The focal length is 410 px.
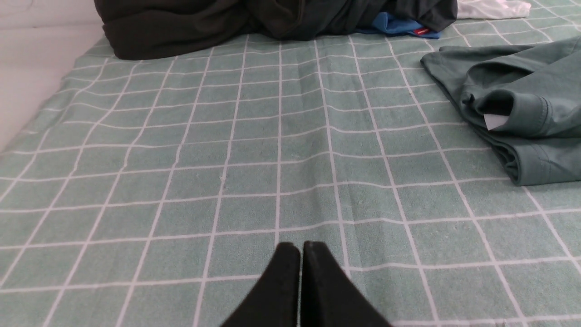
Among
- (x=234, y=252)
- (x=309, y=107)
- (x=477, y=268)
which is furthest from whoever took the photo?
(x=309, y=107)

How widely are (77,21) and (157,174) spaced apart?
22.27 inches

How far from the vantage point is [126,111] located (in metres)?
0.459

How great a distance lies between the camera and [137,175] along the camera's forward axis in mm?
366

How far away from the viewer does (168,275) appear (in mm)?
280

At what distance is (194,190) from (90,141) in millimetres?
145

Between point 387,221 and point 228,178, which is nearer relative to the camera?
point 387,221

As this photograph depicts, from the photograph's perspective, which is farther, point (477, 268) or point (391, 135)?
point (391, 135)

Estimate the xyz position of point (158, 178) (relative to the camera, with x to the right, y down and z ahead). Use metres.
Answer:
(-0.118, 0.009, 0.361)

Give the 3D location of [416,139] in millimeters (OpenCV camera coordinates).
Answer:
(112, -26, 372)

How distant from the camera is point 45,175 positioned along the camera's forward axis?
0.379 metres

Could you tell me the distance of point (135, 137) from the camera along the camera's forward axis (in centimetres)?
41.6

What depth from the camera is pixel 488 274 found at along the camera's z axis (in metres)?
0.258

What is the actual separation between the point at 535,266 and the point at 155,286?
246 mm

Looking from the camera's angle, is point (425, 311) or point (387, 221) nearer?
point (425, 311)

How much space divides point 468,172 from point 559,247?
86 mm

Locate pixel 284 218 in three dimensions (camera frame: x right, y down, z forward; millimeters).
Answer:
(-6, 38, 311)

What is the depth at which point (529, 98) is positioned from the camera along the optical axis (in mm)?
315

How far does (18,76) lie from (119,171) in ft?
1.160

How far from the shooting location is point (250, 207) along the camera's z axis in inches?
12.73

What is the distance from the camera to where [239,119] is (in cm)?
42.8

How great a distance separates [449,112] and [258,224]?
0.733 feet

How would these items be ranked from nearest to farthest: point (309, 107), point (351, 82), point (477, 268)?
point (477, 268) → point (309, 107) → point (351, 82)
